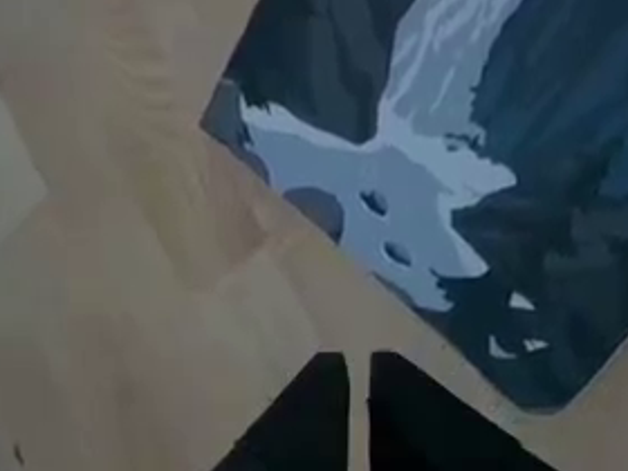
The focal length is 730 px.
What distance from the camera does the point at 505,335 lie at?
0.206 metres

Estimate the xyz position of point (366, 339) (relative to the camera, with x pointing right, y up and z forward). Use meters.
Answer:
(0.017, -0.035, 0.243)

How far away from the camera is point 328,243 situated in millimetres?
248

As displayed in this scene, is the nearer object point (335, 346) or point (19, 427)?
point (335, 346)

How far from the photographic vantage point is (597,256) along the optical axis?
0.645 feet

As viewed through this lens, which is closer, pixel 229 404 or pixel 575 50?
pixel 575 50

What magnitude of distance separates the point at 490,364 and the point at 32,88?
225 mm

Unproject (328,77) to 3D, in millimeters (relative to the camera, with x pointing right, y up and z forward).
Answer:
(4, 51, 238)

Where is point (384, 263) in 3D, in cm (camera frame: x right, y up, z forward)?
(2.2, -0.9, 23.1)

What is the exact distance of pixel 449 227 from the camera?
21.8 cm

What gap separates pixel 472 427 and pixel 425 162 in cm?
15.1

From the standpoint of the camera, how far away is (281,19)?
9.66 inches

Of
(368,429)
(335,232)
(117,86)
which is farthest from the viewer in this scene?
(117,86)

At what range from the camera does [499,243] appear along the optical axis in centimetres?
20.9

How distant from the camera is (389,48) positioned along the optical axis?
0.227 m

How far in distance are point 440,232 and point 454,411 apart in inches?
5.52

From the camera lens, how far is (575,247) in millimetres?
199

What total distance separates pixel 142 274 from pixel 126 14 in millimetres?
102

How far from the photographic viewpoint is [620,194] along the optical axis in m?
0.194

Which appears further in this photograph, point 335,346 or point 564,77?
point 335,346

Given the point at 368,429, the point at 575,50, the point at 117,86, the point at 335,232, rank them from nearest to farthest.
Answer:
1. the point at 368,429
2. the point at 575,50
3. the point at 335,232
4. the point at 117,86

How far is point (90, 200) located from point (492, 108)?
17.1 centimetres
